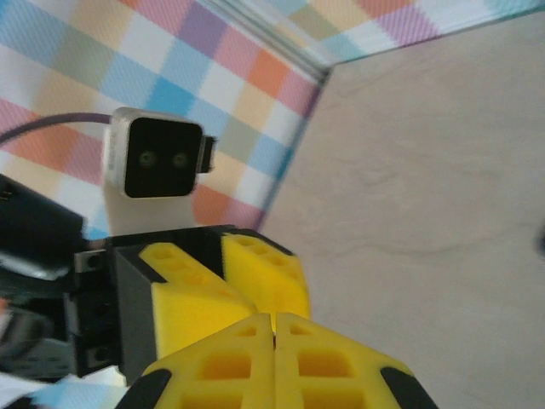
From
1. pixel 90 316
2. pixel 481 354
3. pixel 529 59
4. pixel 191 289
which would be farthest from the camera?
pixel 529 59

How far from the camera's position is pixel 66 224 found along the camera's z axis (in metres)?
0.21

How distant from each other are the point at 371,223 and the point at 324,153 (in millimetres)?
225

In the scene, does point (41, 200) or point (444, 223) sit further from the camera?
point (444, 223)

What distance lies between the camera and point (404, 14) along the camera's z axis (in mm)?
532

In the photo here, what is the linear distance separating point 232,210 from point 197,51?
366mm

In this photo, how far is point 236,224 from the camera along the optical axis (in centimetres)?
84.1

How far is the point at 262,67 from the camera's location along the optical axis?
791mm

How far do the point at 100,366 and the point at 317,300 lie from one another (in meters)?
0.43

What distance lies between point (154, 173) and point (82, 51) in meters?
0.61

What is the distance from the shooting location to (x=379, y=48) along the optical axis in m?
0.65

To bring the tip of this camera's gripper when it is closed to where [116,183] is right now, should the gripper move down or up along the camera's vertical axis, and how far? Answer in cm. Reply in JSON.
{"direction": "up", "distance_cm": 4.6}

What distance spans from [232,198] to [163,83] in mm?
299

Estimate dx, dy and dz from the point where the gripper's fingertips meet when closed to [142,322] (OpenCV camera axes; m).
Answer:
(-0.051, 0.011, 0.038)

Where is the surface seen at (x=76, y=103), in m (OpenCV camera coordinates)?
(-0.372, -0.197, 0.642)

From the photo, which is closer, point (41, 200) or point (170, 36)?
point (41, 200)

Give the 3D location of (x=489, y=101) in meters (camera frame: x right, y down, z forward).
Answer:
(0.284, -0.134, 0.427)

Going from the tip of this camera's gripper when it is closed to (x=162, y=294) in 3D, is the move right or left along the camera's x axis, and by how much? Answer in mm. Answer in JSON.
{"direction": "left", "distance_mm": 39}

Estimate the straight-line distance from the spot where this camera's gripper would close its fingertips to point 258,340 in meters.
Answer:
0.02

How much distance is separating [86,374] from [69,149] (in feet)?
2.01

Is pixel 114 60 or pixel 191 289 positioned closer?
pixel 191 289

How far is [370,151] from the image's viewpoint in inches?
22.81

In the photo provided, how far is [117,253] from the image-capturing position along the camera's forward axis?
0.470 feet

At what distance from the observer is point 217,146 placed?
2.559ft

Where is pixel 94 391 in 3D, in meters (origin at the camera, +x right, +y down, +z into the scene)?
(-0.386, 0.413, 0.736)

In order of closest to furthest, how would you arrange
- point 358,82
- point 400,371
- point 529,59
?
point 400,371
point 529,59
point 358,82

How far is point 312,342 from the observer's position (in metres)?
0.07
